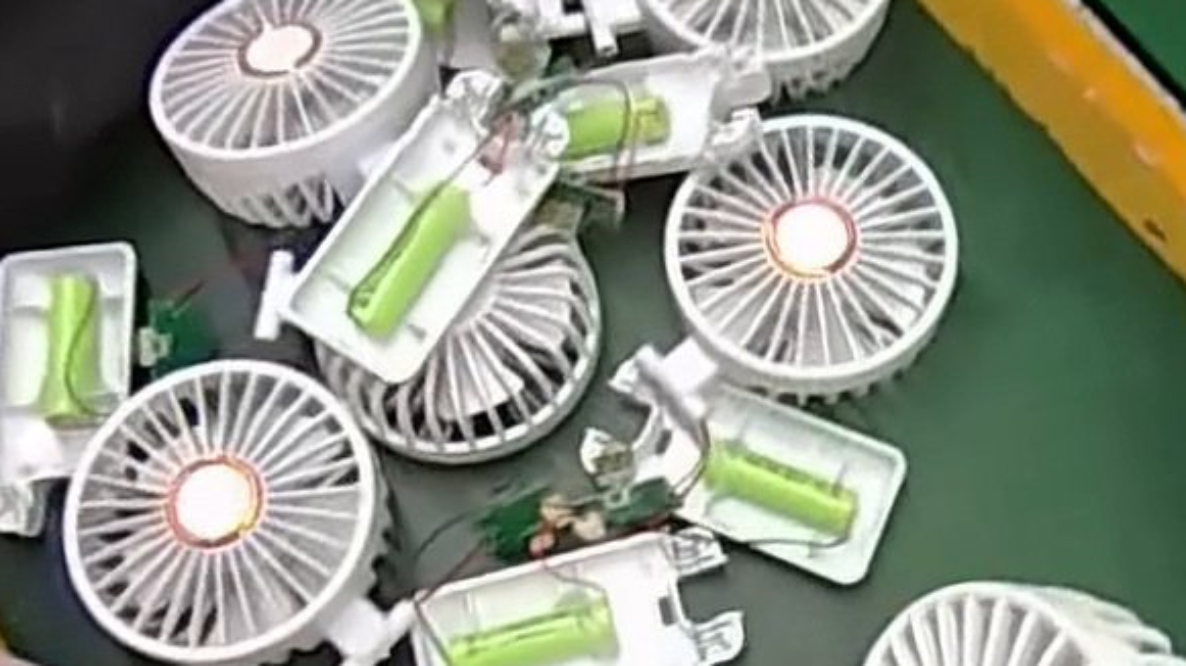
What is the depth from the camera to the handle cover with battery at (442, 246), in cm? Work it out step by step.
Opposite edges: (520, 94), (335, 354)
Real span across the view: about 9.6 cm
Apparent span = sqrt((520 - 335)^2 + (354 - 94)^2) = 319 px
Focal length: about 1420 px
Depth = focal length * real span / apparent span = 1420 * 9.6 / 319 = 42.7 cm
